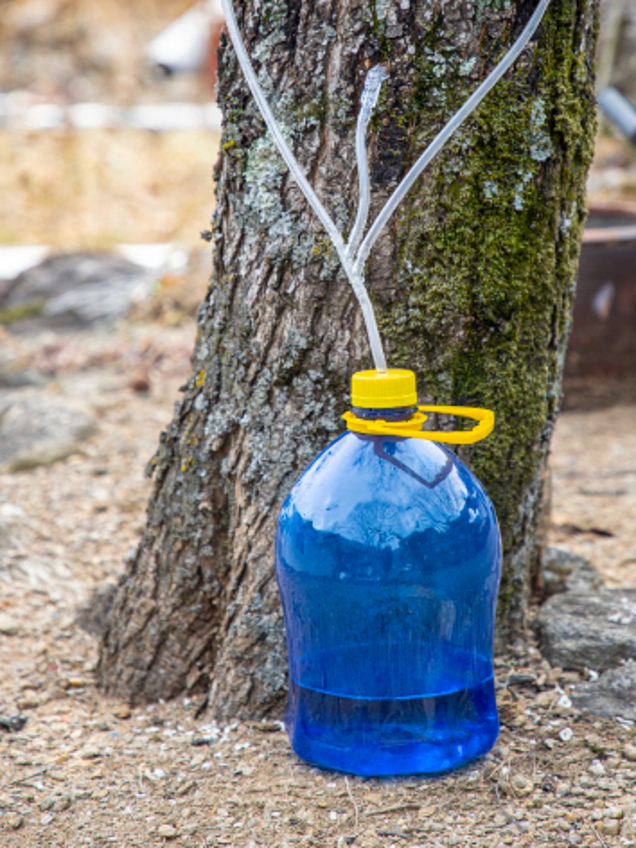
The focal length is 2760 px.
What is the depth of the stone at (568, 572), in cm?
214.4
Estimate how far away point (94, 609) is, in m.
2.159
